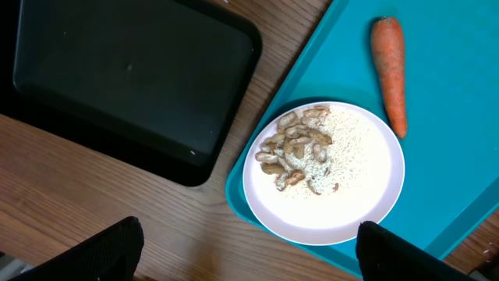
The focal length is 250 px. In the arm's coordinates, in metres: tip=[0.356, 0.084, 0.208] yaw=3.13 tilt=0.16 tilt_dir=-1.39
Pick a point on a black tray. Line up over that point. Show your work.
Black tray: at (66, 94)
Spot straight below the gripper: (254, 115)
Offset right in the image ≈ -0.223 m
Offset up in the image ≈ 0.021 m
Image right, in the arm's axes = (cos(yaw), sin(yaw)) = (cos(3.13), sin(3.13)) = (-1.000, 0.012)
Image up, in the arm's axes = (-sin(yaw), cos(yaw)) = (-0.012, -1.000)
Move = offset right * image right + offset up * image up = -0.223 * (-1.000, 0.012) + 0.021 * (-0.012, -1.000) = (0.223, -0.024) m
Target = tip + move = (0.356, 0.084) + (0.223, -0.024) = (0.579, 0.060) m
Distance to move = sqrt(0.223^2 + (-0.024)^2) = 0.224 m
Lined up before the move (within 0.02 m)? 0.224 >= 0.02, so no
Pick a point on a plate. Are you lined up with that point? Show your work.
Plate: at (317, 222)
Spot straight below the gripper: (254, 115)
Offset right in the image ≈ 0.085 m
Offset up in the image ≈ -0.139 m
Image right, in the arm's axes = (cos(yaw), sin(yaw)) = (cos(3.13), sin(3.13)) = (-1.000, 0.012)
Image up, in the arm's axes = (-sin(yaw), cos(yaw)) = (-0.012, -1.000)
Move = offset right * image right + offset up * image up = 0.085 * (-1.000, 0.012) + (-0.139) * (-0.012, -1.000) = (-0.083, 0.140) m
Target = tip + move = (0.356, 0.084) + (-0.083, 0.140) = (0.273, 0.224) m
Distance to move = sqrt((-0.083)^2 + 0.140^2) = 0.163 m
Lined up (within 0.02 m)? 0.163 >= 0.02, so no
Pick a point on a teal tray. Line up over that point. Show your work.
Teal tray: at (449, 196)
Spot straight below the gripper: (254, 115)
Offset right in the image ≈ 0.248 m
Offset up in the image ≈ -0.097 m
Image right, in the arm's axes = (cos(yaw), sin(yaw)) = (cos(3.13), sin(3.13)) = (-1.000, 0.012)
Image up, in the arm's axes = (-sin(yaw), cos(yaw)) = (-0.012, -1.000)
Move = offset right * image right + offset up * image up = 0.248 * (-1.000, 0.012) + (-0.097) * (-0.012, -1.000) = (-0.247, 0.100) m
Target = tip + move = (0.356, 0.084) + (-0.247, 0.100) = (0.109, 0.184) m
Distance to move = sqrt((-0.247)^2 + 0.100^2) = 0.266 m
Lined up before the move (within 0.02 m)? 0.266 >= 0.02, so no
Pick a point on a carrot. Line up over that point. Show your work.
Carrot: at (387, 35)
Spot straight below the gripper: (254, 115)
Offset right in the image ≈ 0.124 m
Offset up in the image ≈ 0.086 m
Image right, in the arm's axes = (cos(yaw), sin(yaw)) = (cos(3.13), sin(3.13)) = (-1.000, 0.012)
Image up, in the arm's axes = (-sin(yaw), cos(yaw)) = (-0.012, -1.000)
Move = offset right * image right + offset up * image up = 0.124 * (-1.000, 0.012) + 0.086 * (-0.012, -1.000) = (-0.125, -0.085) m
Target = tip + move = (0.356, 0.084) + (-0.125, -0.085) = (0.231, -0.001) m
Distance to move = sqrt((-0.125)^2 + (-0.085)^2) = 0.151 m
Lined up before the move (within 0.02 m)? 0.151 >= 0.02, so no
